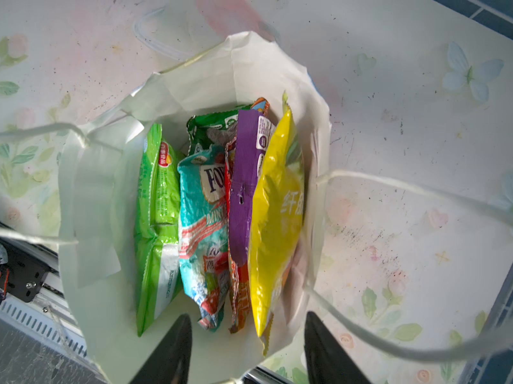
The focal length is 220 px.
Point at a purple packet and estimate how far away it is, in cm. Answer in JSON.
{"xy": [255, 128], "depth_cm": 20.5}
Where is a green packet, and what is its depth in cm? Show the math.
Position in the image: (156, 235)
Edges: (157, 316), (159, 124)
Span in the image = √((159 - 157)² + (316 - 124)²) = 192 px
Actual span ≈ 16.3 cm
Depth = focal length · actual span / span in the image = 220 · 16.3 / 192 = 18.7 cm
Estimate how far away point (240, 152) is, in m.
0.204
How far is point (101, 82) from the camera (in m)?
0.415
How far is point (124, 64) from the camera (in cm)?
41.5
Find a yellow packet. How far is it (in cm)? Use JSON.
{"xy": [278, 194], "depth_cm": 13.7}
